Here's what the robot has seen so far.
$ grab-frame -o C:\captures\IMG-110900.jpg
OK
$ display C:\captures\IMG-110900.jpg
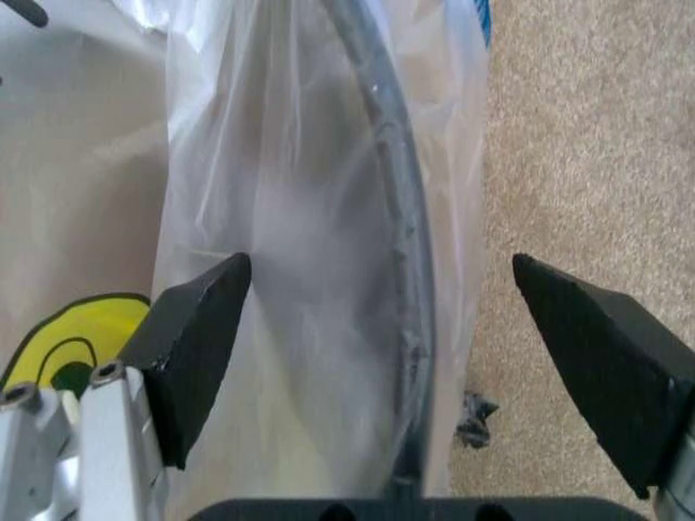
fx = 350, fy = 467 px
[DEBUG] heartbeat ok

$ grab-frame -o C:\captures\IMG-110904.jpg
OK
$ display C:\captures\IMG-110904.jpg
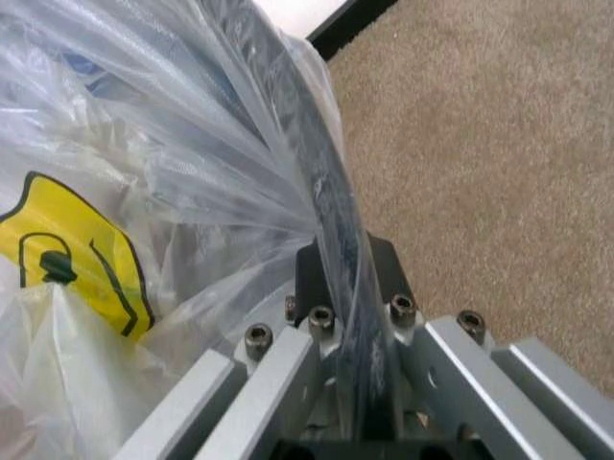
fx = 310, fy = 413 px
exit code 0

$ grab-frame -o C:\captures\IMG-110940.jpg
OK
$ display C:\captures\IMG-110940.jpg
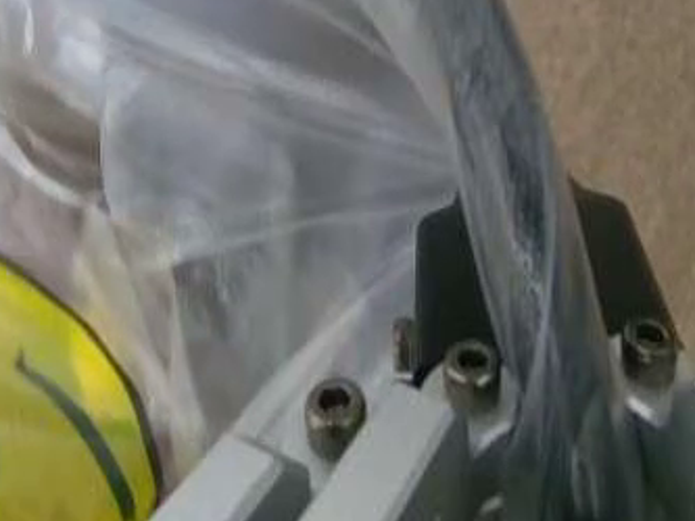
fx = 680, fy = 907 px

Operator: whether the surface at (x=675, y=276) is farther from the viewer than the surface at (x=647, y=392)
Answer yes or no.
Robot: yes
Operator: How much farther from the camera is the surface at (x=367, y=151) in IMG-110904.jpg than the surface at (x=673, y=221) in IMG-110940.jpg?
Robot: 0.075 metres
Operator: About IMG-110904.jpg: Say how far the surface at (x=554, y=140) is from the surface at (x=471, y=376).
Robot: ~0.393 metres
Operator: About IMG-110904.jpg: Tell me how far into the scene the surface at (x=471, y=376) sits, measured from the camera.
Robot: ~0.067 metres
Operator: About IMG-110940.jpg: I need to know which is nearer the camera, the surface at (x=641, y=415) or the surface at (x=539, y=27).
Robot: the surface at (x=641, y=415)
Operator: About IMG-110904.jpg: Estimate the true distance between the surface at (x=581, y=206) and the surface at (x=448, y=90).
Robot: ~0.185 metres
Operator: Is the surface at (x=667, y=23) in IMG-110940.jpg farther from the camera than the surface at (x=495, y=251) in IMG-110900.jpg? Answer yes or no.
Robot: yes
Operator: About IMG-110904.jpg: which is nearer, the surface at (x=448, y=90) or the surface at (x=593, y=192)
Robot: the surface at (x=593, y=192)
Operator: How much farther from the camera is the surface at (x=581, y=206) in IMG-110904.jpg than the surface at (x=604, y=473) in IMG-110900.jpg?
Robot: 0.042 metres
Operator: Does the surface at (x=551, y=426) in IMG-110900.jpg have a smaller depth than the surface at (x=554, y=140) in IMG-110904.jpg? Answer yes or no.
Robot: yes
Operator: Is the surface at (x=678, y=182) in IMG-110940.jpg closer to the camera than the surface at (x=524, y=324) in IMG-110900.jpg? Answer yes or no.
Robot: no
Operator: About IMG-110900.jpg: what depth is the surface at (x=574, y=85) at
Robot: ~0.324 metres
